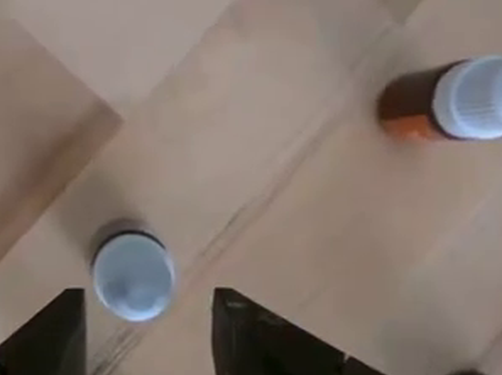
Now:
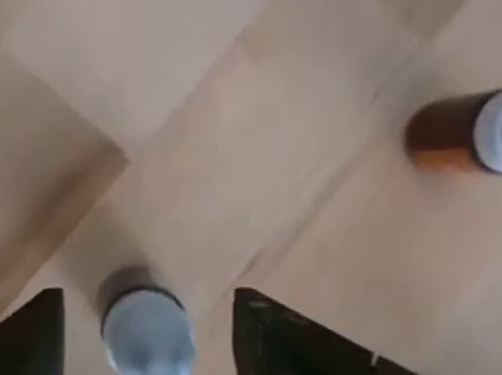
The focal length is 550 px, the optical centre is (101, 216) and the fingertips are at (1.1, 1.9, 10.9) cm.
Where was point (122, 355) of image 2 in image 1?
[109, 289]
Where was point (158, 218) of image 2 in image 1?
[147, 175]
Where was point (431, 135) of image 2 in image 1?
[398, 105]
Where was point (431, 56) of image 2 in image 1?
[405, 33]
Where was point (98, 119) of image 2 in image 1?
[95, 83]
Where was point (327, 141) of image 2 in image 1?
[305, 108]
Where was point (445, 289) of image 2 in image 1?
[408, 249]
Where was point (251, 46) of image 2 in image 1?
[238, 21]
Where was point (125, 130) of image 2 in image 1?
[120, 95]
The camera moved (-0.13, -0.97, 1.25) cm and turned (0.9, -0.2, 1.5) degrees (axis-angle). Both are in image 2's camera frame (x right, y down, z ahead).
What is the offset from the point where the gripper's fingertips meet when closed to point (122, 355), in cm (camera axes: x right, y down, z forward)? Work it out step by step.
Same point in image 1: (109, 289)
Lens distortion: small
With the camera's turn undone = (109, 289) rotated by (-0.9, 0.2, -1.5) degrees = (113, 298)
Disparity in y = 298 − 355 = -57 px
Pixels from centre = 298 − 216 = 82 px
Depth = (focal length × move down − pixels from centre × move ahead) / disparity = (550 × (-0.97) − 82 × 1.25) / (-57) = (-533.5 − 102.5) / (-57) = -636 / (-57) = 11.2 cm
Right of the camera = (x − centre x) × depth / focal length = (122 − 101) × 11.2 / 550 = 0.4 cm
Down from the camera = (y − centre y) × depth / focal length = (355 − 216) × 11.2 / 550 = 2.8 cm
From the fingertips = (right, down, depth) − fingertips = (0.4, 2.8, 11.2) − (1.1, 1.9, 10.9) = (-0.7, 0.9, 0.3) cm
If I closed now, would that point be between the fingertips? maybe
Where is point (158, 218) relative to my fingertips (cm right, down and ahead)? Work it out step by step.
Same point in image 1: (147, 175)
Lens distortion: small
With the camera's turn undone = (147, 175) rotated by (-0.9, 0.2, -1.5) degrees = (148, 182)
Disparity in y = 182 − 218 = -36 px
Pixels from centre = 182 − 216 = -34 px
Depth = (focal length × move down − pixels from centre × move ahead) / disparity = (550 × (-0.97) − (-34) × 1.25) / (-36) = (-533.5 − (-42.5)) / (-36) = -491 / (-36) = 13.6 cm
Right of the camera = (x − centre x) × depth / focal length = (158 − 101) × 13.6 / 550 = 1.4 cm
Down from the camera = (y − centre y) × depth / focal length = (218 − 216) × 13.6 / 550 = 0.0 cm
From the fingertips = (right, down, depth) − fingertips = (1.4, 0.0, 13.6) − (1.1, 1.9, 10.9) = (0.3, -1.9, 2.7) cm
If I closed now, would that point be between the fingertips? no
